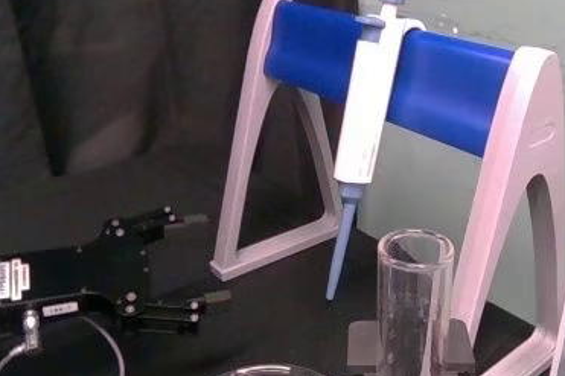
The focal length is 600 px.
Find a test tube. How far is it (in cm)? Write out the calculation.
Pixel: (414, 334)
Edge pixels: (381, 346), (445, 346)
Size in the image = 445 - 381 = 64 px
Actual size ≈ 1.5 cm
Depth = focal length * actual size / size in the image = 600 * 1.5 / 64 = 14.1 cm
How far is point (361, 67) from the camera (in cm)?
41.1
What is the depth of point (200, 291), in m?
0.584
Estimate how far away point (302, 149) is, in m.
1.045
